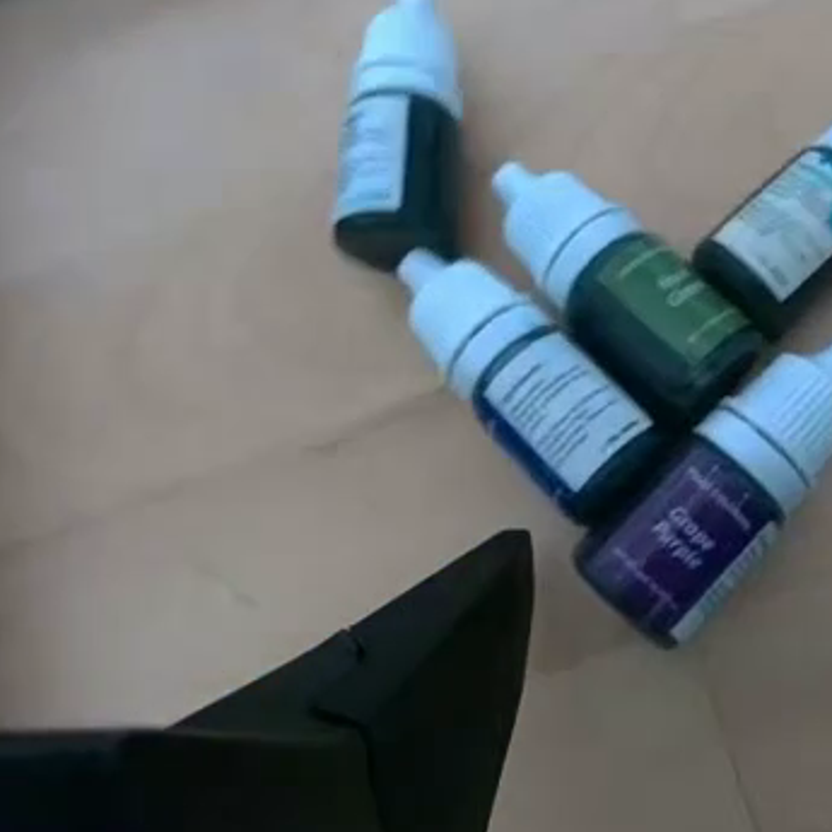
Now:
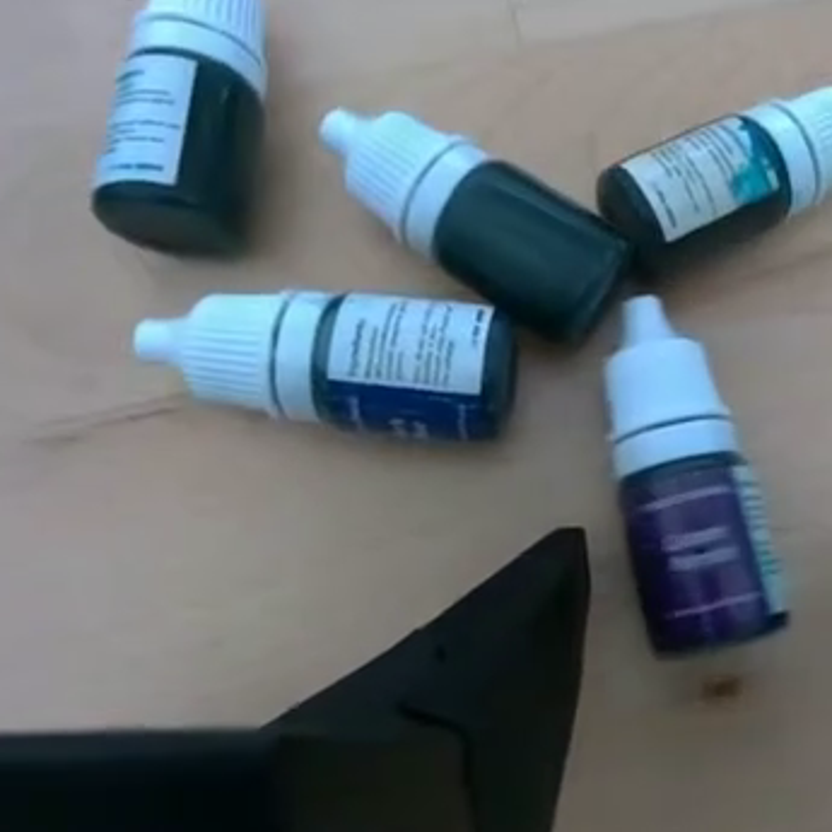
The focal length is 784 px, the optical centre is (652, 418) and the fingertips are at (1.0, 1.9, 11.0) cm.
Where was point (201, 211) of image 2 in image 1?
[419, 228]
